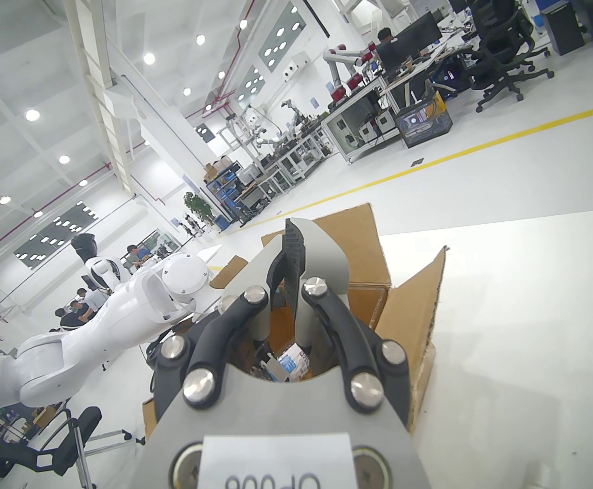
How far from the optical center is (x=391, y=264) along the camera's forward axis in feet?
1.852

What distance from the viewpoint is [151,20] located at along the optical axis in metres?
4.521

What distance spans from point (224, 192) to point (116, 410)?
16.399 ft

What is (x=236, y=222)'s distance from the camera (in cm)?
670.9

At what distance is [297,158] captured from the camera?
222.52 inches

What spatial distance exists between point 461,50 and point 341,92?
1646 mm

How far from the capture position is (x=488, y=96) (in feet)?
7.016

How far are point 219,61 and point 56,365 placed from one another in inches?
335.80

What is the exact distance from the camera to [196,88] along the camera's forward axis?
6.995 metres

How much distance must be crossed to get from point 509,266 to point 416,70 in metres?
3.013

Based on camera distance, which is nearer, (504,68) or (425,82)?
(504,68)

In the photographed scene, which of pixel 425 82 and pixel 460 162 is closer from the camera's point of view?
pixel 460 162

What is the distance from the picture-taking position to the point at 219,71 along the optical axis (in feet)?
22.519

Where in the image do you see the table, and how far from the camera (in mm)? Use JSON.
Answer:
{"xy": [509, 278], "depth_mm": 348}

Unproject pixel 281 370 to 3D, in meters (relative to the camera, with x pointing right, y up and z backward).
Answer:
(-0.007, -0.224, -0.375)

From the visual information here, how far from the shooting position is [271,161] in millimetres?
5903

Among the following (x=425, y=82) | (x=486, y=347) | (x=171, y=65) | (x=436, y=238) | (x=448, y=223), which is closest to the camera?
(x=486, y=347)

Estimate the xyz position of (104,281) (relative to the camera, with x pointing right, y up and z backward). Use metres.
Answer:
(-1.448, -0.343, -1.755)
